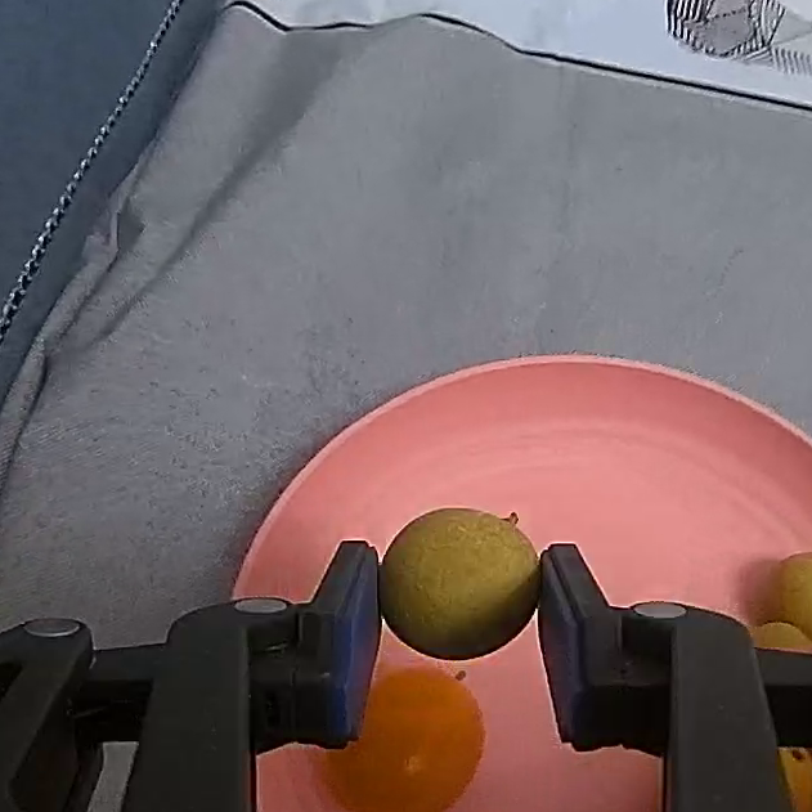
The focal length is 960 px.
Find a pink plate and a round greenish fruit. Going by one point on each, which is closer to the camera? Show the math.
Pink plate: at (593, 426), depth ≈ 28.8 cm
Round greenish fruit: at (461, 583), depth ≈ 13.4 cm
Compare the depths: 13.4 < 28.8
Closer: round greenish fruit
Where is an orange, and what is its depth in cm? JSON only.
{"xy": [412, 740], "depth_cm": 20.8}
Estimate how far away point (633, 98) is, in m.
0.41
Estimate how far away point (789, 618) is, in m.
0.25
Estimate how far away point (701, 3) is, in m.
0.46
